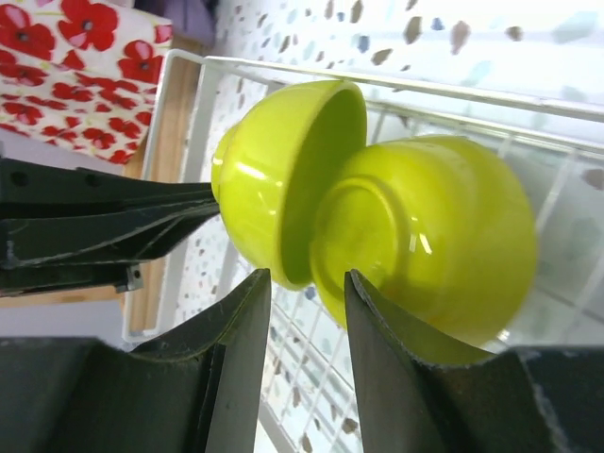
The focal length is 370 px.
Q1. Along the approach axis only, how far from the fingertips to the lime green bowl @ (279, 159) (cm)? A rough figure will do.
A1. Roughly 4 centimetres.

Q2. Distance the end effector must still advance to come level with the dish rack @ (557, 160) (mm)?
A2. 64 millimetres forward.

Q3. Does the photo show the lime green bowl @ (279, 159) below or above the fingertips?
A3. The lime green bowl @ (279, 159) appears above the fingertips in the photo.

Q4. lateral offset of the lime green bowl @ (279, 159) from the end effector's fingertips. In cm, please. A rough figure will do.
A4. Roughly 1 centimetre left for the lime green bowl @ (279, 159).

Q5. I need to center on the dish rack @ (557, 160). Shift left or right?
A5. Right, no doubt.

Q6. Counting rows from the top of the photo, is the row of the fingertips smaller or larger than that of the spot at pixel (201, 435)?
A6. The row number is smaller for the fingertips.

